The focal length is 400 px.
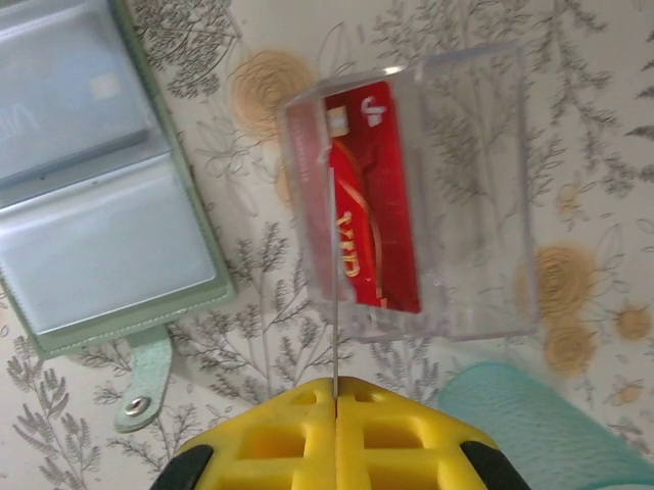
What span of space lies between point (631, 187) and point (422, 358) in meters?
0.140

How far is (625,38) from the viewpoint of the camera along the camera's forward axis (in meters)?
0.187

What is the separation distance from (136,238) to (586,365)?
0.251 meters

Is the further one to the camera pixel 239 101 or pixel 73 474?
pixel 73 474

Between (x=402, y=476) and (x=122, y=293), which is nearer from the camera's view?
(x=402, y=476)

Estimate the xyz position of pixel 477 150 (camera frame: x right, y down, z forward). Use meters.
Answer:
(0.072, -0.046, 0.194)

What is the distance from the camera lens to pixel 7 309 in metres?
0.197

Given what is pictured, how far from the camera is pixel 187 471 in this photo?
0.056m

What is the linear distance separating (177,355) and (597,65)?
254 mm

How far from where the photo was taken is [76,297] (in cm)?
19.0

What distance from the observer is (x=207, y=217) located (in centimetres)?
19.4

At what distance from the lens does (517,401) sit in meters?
0.173

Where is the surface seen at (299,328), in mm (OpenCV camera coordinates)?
(-16, 44, 209)

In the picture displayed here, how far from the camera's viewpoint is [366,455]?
2.32 inches

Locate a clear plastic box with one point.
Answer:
(469, 184)

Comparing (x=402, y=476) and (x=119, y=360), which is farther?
(x=119, y=360)

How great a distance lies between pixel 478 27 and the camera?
18.1 cm

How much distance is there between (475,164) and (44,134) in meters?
0.197
